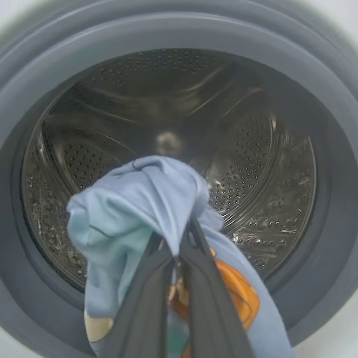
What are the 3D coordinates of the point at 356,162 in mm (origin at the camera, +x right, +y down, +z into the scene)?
(128, -12, 173)

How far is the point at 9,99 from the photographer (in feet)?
0.44

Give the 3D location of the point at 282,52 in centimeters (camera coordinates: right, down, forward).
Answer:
(5.9, -7.2, 13.7)

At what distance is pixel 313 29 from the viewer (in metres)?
0.14

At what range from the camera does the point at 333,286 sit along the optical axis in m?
0.22

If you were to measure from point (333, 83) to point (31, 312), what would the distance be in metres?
0.30

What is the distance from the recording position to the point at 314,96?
0.15 metres

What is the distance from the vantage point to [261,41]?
0.13 metres

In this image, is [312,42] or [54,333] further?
[54,333]

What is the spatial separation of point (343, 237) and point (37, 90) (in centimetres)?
25.1

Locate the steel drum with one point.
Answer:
[263,164]

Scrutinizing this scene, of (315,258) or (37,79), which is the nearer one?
(37,79)

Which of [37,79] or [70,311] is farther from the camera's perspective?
[70,311]

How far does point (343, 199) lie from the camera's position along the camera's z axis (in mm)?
201

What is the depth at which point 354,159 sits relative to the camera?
0.17 metres

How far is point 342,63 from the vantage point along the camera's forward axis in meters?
0.15

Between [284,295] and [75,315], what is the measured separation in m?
0.22

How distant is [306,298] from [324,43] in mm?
218
